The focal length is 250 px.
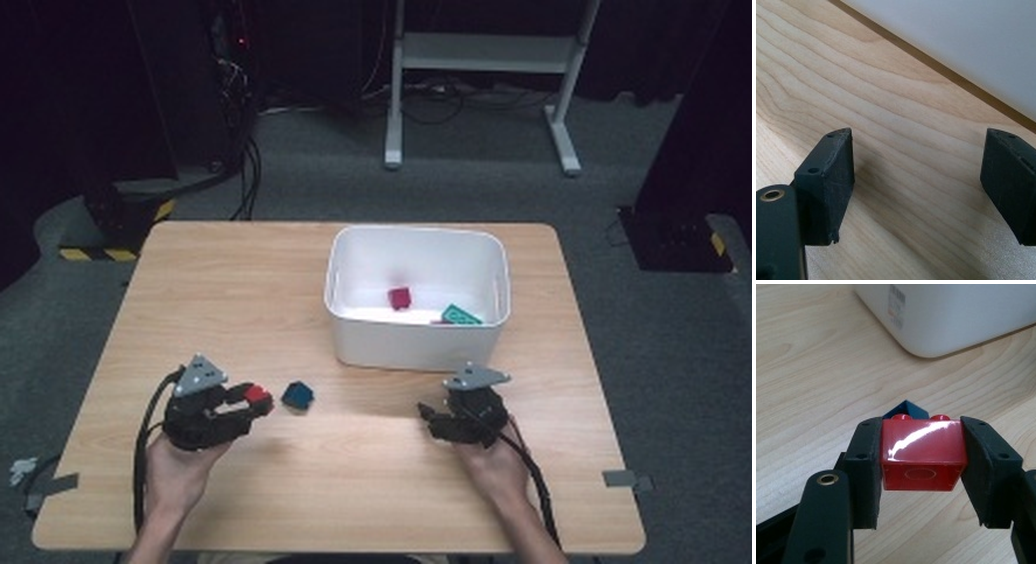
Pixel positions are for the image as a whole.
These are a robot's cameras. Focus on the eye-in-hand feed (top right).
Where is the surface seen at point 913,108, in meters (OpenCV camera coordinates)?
(0.008, -0.016, 0.125)

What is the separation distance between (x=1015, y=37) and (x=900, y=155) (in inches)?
2.52

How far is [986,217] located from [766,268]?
8.0cm

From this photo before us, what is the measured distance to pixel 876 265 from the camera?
9.1 cm

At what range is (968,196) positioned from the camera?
0.104 metres

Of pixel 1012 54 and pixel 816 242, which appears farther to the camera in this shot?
pixel 1012 54

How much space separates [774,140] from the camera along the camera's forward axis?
0.383ft

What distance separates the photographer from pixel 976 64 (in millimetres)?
110

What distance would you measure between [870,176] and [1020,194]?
58mm

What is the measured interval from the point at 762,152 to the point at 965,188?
9.0 cm

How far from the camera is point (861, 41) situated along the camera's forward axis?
0.149 meters

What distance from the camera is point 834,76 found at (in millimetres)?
136

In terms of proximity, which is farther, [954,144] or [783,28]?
[783,28]

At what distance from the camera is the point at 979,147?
115mm

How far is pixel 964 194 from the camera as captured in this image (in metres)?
0.104

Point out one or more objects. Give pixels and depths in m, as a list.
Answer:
- bin wall (1029, 57): 0.091 m

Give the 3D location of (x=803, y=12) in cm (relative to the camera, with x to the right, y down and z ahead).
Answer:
(-6.0, -8.3, 16.3)

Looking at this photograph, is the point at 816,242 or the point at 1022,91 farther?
the point at 1022,91
